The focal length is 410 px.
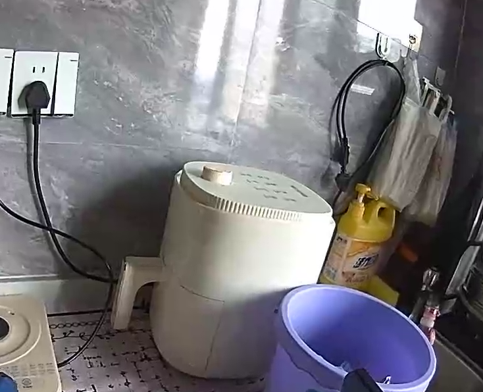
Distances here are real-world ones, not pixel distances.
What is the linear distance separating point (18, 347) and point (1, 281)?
0.449ft

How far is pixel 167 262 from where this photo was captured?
0.510 meters

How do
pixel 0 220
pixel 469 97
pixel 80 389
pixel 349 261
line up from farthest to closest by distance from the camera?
pixel 469 97
pixel 349 261
pixel 0 220
pixel 80 389

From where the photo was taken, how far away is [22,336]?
0.452m

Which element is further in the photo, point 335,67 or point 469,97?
point 469,97

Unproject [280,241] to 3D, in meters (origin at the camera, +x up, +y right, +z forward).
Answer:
(-0.051, 0.044, 0.462)

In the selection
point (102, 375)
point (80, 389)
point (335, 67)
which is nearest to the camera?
point (80, 389)

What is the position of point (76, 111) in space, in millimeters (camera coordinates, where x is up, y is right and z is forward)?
(121, -219, 512)

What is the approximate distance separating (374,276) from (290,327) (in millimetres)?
529

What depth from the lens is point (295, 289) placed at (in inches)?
18.72

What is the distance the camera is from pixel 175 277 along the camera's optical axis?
488 mm

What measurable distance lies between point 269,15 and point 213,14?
10.0cm

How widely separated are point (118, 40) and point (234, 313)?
0.391m

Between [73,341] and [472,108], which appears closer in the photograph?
[73,341]

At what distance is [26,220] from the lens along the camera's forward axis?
496 millimetres

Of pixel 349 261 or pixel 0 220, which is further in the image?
pixel 349 261

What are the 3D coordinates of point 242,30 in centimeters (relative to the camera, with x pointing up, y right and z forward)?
(25.9, 0.9, 59.8)

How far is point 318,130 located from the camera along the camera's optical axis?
745 mm

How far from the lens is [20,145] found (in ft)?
1.589

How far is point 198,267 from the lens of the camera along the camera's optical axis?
1.520 ft

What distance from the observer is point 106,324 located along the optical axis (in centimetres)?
57.1

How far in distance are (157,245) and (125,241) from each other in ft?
0.185

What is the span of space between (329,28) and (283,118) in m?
0.191
